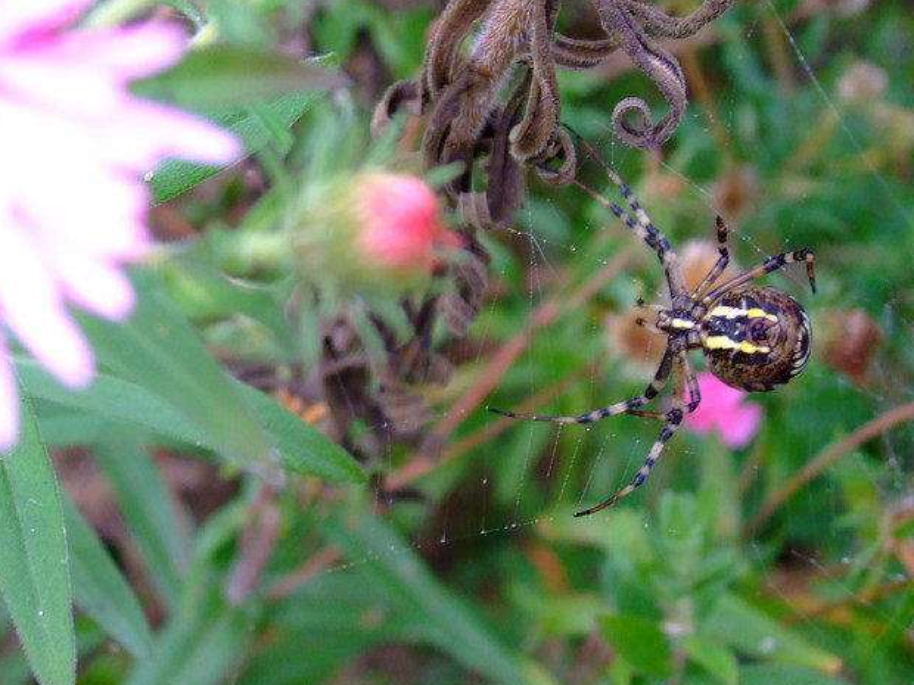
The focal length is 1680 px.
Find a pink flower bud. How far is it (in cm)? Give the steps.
Location: (373, 233)
Endpoints: (295, 239), (459, 237)
Span in the image = √((459 - 295)² + (239 - 237)²) = 164 px
True span ≈ 1.0 cm
Depth = focal length · true span / span in the image = 1680 · 1.0 / 164 = 10.2 cm
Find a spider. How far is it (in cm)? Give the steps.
Location: (706, 324)
Endpoints: (585, 516), (780, 254)
Span in the image = √((780 - 585)² + (516 - 254)²) = 327 px
True span ≈ 3.2 cm
Depth = focal length · true span / span in the image = 1680 · 3.2 / 327 = 16.4 cm
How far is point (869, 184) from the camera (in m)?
0.214
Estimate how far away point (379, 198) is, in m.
0.105
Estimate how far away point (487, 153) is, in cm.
13.6
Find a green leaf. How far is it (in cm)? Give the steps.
Location: (180, 427)
Endpoints: (18, 374), (363, 469)
Span in the image = √((363 - 18)² + (469 - 374)²) = 358 px
True span ≈ 2.8 cm
Depth = focal length · true span / span in the image = 1680 · 2.8 / 358 = 13.1 cm
